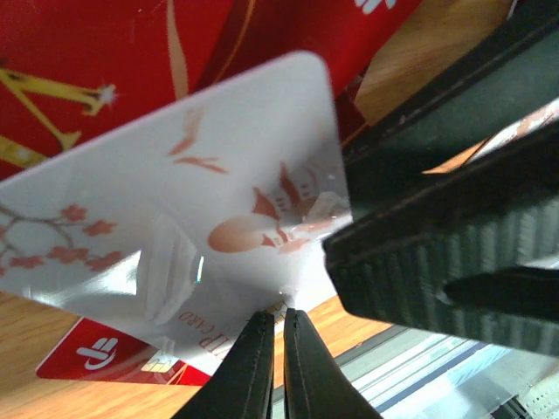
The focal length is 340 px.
To reach the white card located at (163, 230), which vertical direction in the picture must the red VIP card located at (93, 353) travel?
Up.
Going sideways, which direction moves the gripper away from the white card located at (163, 230): right or left?
Right.
Would the red VIP card located at (93, 353) need to move right to be level horizontally with the gripper, the gripper staying put? Reply YES or NO.
YES.
